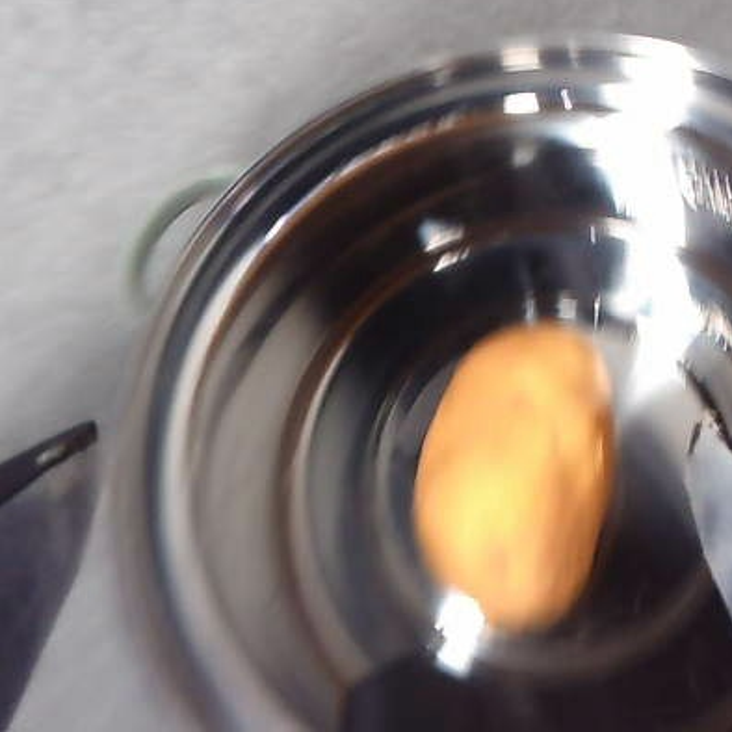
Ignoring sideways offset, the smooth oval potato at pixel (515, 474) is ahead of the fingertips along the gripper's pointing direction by 10 cm.
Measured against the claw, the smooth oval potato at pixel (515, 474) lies right.
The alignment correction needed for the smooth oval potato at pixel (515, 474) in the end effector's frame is 3 cm right and 7 cm down.
